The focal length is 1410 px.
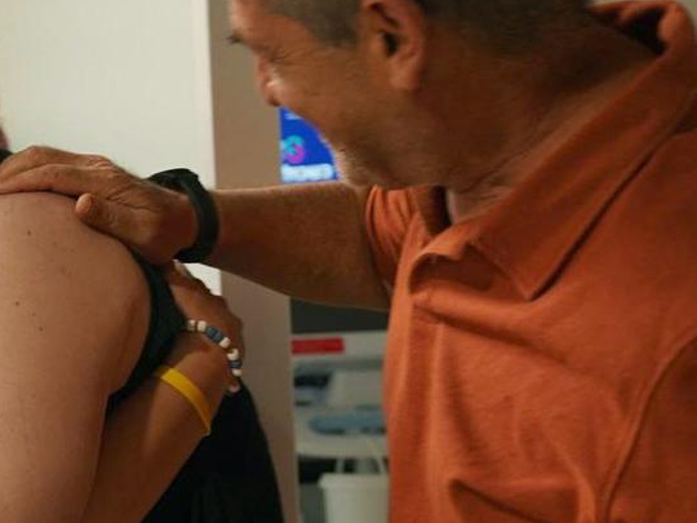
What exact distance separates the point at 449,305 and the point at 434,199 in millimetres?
151

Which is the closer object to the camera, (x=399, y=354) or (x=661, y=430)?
(x=661, y=430)

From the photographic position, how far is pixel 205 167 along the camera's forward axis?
128 centimetres

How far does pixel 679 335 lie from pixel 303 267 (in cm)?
52

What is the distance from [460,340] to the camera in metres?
1.02

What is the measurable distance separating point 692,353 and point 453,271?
0.25 m

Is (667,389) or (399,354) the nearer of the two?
(667,389)

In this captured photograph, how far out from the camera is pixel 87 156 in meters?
1.11

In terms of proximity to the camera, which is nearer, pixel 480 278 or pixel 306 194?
pixel 480 278

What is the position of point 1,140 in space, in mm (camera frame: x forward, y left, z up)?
(1266, 317, 111)

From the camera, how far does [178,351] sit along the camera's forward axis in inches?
40.6

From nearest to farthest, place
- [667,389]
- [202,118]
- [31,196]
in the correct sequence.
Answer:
1. [667,389]
2. [31,196]
3. [202,118]

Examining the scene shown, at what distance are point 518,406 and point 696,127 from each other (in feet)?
0.71

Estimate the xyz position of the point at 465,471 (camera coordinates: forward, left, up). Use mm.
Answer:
(977, -77, -141)

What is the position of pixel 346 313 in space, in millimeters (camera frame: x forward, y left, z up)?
(2803, 5, -101)

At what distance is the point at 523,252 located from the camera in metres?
0.96

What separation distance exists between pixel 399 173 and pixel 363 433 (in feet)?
5.21

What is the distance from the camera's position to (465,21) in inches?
37.3

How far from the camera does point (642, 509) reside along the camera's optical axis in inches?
32.9

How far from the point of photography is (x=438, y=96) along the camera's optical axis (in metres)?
0.98

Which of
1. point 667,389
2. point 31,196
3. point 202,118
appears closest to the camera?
point 667,389

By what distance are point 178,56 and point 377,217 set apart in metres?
0.25

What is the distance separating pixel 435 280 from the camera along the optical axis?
106 centimetres
